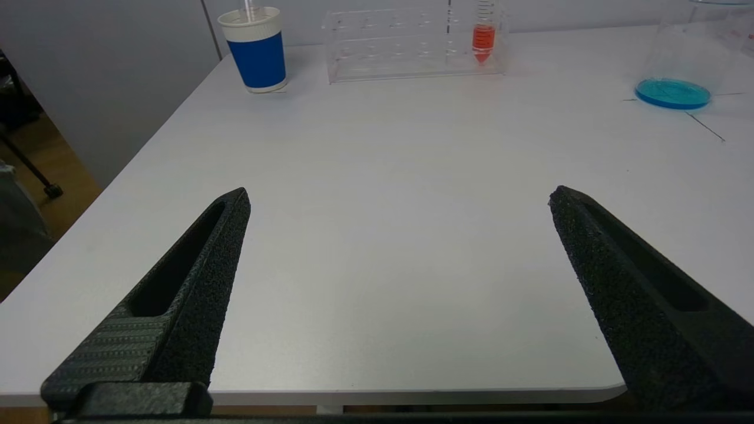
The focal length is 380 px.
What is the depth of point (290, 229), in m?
0.31
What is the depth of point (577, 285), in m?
0.24
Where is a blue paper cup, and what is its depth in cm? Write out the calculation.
Position in the image: (252, 36)
Endpoints: (232, 53), (282, 47)
Size in pixels = √((282 - 232)² + (53 - 47)²) = 50 px
Actual size ≈ 6.4 cm
Depth = focal length × actual size / size in pixels = 380 × 6.4 / 50 = 48.6 cm
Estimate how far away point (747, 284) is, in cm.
23.5
